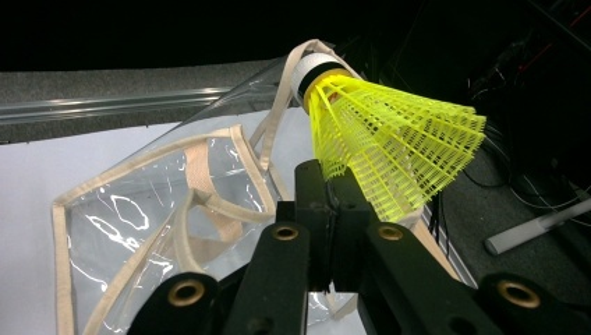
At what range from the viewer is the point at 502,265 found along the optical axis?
1.205 meters

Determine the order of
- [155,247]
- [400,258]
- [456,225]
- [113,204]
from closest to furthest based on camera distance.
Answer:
[400,258] → [155,247] → [113,204] → [456,225]

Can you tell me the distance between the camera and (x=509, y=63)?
145.0 cm

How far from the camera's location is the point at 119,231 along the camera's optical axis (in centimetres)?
31.8

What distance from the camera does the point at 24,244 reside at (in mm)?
293

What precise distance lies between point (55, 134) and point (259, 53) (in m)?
0.836

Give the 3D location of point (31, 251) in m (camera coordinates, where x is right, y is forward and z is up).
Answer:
(-0.255, 0.291, -0.082)

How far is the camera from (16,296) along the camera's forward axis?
0.886 feet

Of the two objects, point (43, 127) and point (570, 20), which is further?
point (570, 20)

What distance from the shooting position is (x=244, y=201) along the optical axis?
0.378m

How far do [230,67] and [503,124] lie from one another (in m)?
1.455

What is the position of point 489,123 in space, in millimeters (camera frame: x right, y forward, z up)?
(1100, 1698, 245)

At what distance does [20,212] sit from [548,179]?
201.0 cm

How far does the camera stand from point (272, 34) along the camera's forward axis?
126.4 centimetres

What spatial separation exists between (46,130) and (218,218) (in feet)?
3.741

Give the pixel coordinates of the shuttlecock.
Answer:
(389, 140)

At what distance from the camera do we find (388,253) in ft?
0.212

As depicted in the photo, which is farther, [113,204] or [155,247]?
[113,204]
